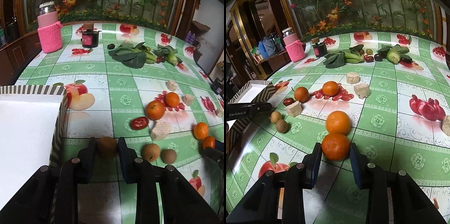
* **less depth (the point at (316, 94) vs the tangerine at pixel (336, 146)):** the tangerine at pixel (336, 146)
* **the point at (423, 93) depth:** 171 millimeters
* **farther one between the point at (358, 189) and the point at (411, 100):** the point at (411, 100)
